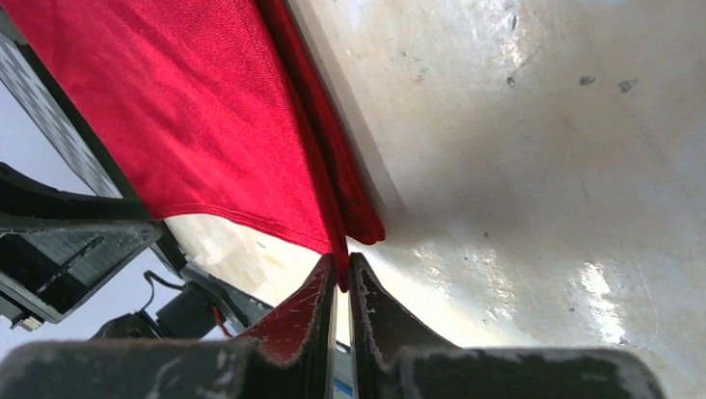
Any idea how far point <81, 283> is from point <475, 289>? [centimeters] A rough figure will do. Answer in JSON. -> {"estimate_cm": 27}
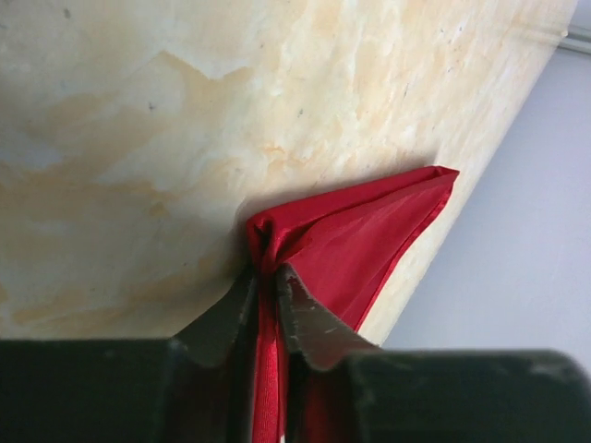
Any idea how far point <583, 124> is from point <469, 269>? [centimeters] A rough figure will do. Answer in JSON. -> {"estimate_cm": 29}
